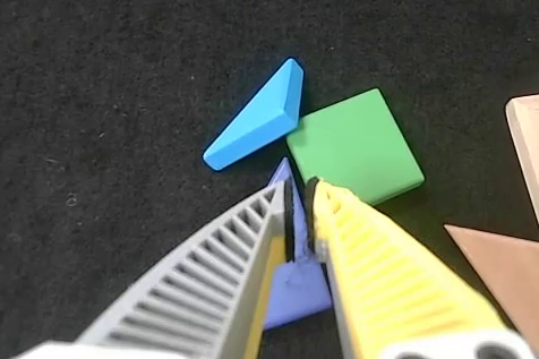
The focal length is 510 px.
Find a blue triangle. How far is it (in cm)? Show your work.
Pixel: (257, 119)
Endpoints: (224, 168), (302, 81)
Size in the image = √((302 − 224)² + (168 − 81)²) = 117 px
Physical size ≈ 4.0 cm
Distance from the camera = focal length × physical size ÷ size in the image = 510 × 4.0 ÷ 117 = 17.4 cm
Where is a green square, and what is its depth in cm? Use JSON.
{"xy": [353, 144], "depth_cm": 16.8}
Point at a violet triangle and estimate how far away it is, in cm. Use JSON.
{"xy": [297, 289], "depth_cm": 14.9}
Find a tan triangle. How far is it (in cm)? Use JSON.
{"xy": [512, 272], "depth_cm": 15.6}
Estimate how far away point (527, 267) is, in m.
0.156
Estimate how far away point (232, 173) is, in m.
0.174
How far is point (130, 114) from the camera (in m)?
0.183
